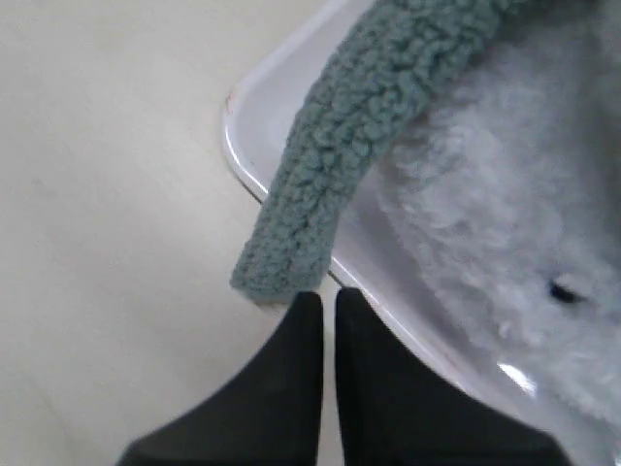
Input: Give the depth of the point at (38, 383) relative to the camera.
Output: 19.0 centimeters.
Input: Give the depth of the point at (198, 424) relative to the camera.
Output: 6.1 centimeters.
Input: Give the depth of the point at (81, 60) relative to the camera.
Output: 21.8 centimeters.
